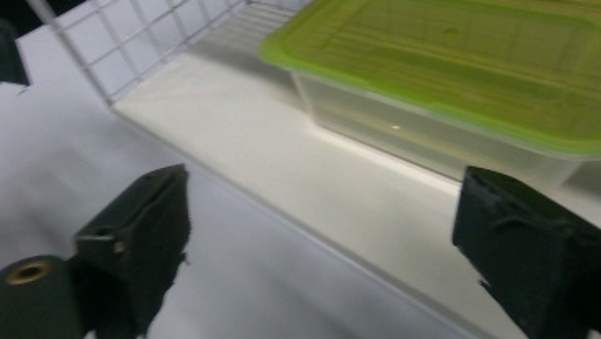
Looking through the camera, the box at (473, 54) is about 216mm away.
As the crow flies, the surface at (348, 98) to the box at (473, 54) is 98mm.
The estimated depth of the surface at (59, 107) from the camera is 284mm.
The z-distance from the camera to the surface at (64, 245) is 198mm.
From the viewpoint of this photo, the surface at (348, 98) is 170mm away.
